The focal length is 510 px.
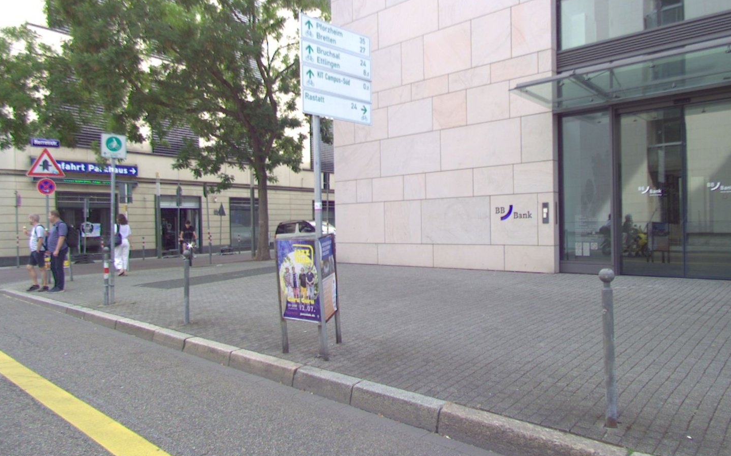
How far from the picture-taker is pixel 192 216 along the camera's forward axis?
31418mm

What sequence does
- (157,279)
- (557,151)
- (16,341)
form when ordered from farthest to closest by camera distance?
(157,279) → (557,151) → (16,341)

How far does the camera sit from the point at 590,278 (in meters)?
9.70

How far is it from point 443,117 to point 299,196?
26259 millimetres

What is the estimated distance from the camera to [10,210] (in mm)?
23723

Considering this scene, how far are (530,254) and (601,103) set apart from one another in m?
3.32

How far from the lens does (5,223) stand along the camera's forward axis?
23.6 m

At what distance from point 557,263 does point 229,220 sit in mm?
25935

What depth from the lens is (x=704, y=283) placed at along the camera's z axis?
8.46m

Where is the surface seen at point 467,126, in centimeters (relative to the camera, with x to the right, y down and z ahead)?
(242, -234, 1196)

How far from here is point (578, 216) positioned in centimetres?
1050

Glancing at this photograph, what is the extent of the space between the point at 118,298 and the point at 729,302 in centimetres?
1029

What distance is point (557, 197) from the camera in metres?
10.6

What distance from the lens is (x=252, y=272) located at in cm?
1383

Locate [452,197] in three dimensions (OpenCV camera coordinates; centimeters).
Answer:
(212, -72, 1235)

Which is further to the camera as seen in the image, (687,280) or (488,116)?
(488,116)

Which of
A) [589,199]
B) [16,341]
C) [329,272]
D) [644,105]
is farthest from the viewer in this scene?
[589,199]

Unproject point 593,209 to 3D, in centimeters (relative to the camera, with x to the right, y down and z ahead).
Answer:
(1247, -98, 2741)

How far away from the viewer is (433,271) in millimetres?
11967

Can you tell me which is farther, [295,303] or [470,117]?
[470,117]

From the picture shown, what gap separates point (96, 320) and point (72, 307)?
1.23 metres

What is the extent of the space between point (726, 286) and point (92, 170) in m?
27.1

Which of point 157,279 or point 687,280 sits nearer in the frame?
point 687,280
